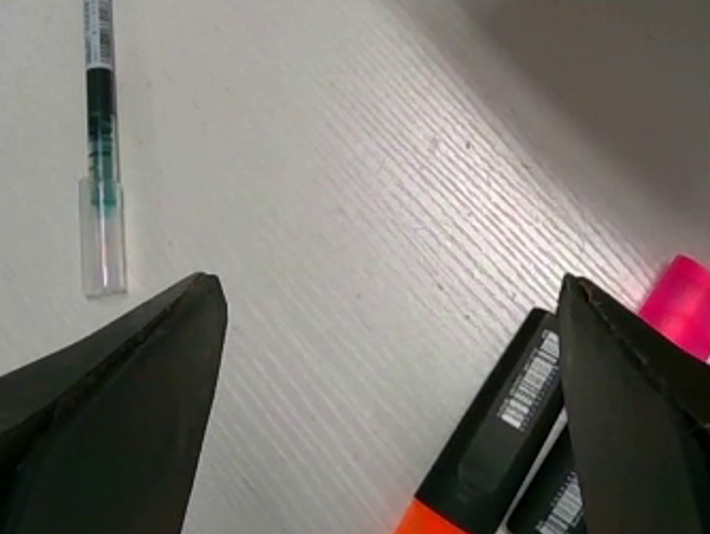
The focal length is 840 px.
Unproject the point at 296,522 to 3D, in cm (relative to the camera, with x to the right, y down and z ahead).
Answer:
(-1.8, 8.3, 28.0)

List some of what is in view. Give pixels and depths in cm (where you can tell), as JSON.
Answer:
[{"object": "orange-capped highlighter", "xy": [477, 501], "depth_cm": 26.0}, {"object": "clear pen", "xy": [98, 107]}, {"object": "pink-capped highlighter", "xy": [691, 309], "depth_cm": 26.2}]

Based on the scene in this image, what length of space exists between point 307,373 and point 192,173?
3.31 inches

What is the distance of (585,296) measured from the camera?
132 millimetres

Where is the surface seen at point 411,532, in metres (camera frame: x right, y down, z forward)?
(0.018, 0.082, 0.263)

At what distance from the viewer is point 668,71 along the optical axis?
28.9cm

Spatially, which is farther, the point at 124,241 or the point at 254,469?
the point at 124,241

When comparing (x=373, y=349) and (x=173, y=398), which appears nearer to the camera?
(x=173, y=398)

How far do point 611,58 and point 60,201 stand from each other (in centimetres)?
20.8

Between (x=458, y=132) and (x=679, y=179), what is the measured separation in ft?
0.261

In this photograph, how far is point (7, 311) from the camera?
30.7 cm

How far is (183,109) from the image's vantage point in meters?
0.312

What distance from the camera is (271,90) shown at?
30.8 cm

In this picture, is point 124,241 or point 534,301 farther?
point 124,241

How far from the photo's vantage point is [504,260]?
28.6 centimetres

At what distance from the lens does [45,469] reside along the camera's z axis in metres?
0.085

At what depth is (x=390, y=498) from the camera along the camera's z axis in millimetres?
277

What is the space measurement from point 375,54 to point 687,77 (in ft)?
0.376
